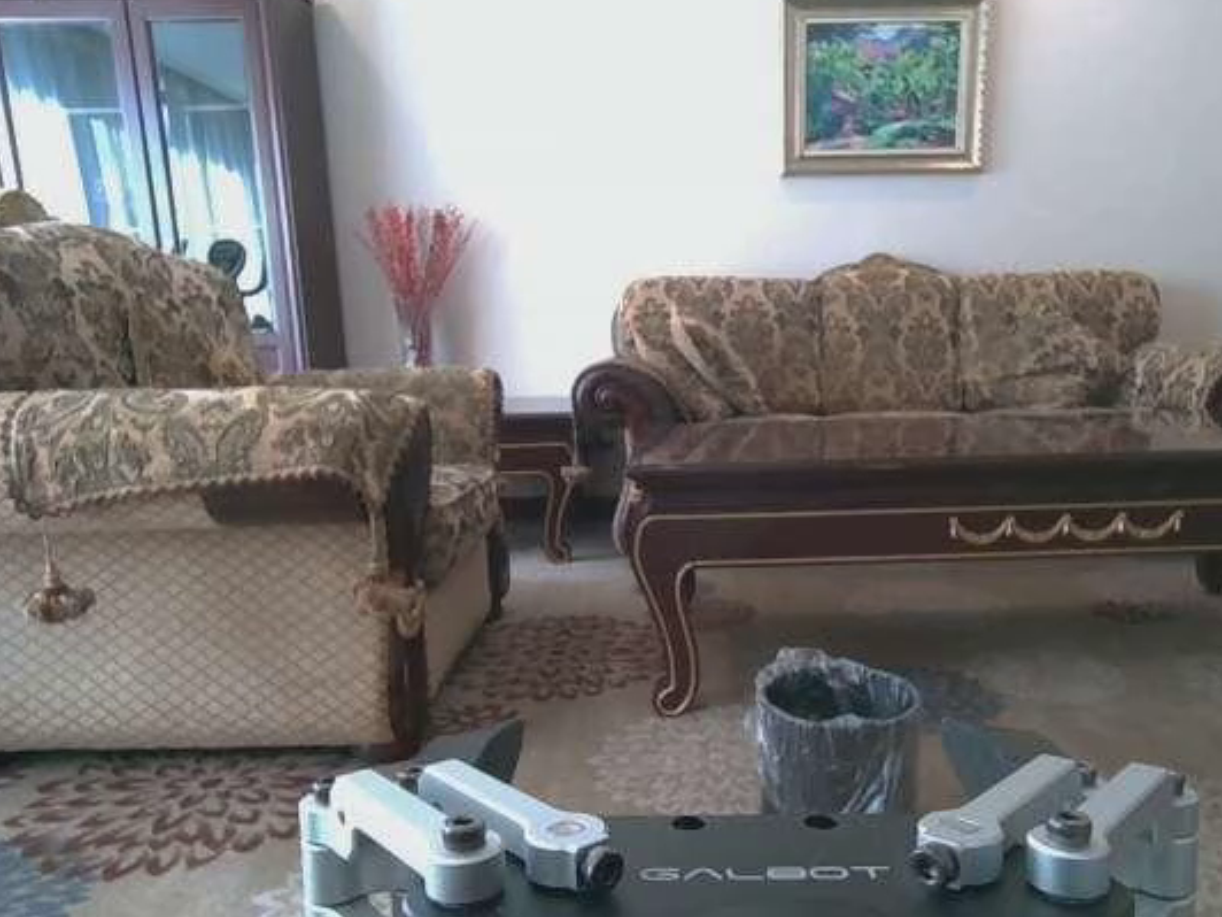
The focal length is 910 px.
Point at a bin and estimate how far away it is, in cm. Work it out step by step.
Position in the image: (832, 741)
Edges: (752, 731), (917, 731)
Span in the image = 917 - 752 = 165 px
Physical span ≈ 21.4 cm
Distance = focal length * physical span / span in the image = 910 * 21.4 / 165 = 118.0 cm
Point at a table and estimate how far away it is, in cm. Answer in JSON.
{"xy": [1030, 490], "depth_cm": 170.5}
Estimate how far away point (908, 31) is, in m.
3.42
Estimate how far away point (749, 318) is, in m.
3.34
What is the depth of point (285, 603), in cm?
150.7
